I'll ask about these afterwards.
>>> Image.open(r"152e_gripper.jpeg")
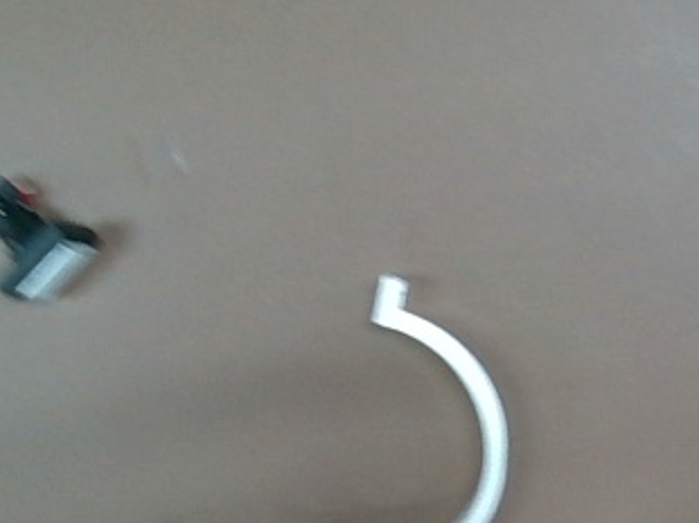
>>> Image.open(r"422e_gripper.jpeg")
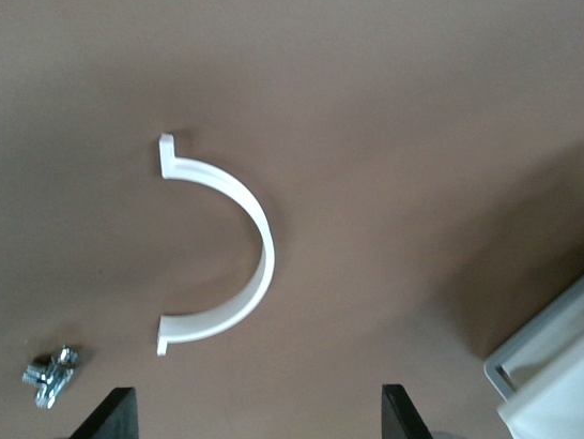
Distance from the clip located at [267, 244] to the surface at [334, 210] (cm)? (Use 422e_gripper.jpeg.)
6.5 cm
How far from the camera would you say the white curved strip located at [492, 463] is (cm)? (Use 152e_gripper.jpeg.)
46.9 cm
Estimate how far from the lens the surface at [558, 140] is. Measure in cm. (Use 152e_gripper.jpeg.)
46.9 cm
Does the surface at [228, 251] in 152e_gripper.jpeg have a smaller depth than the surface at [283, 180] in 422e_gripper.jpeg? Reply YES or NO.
NO
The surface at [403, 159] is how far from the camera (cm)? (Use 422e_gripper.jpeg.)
34.9 cm
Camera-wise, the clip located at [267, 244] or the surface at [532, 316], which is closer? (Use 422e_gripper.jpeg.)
The clip located at [267, 244]
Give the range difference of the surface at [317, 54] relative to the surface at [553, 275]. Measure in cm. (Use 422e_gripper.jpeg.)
-13.7 cm
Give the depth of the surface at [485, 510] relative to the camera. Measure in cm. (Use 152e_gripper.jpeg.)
47.0 cm
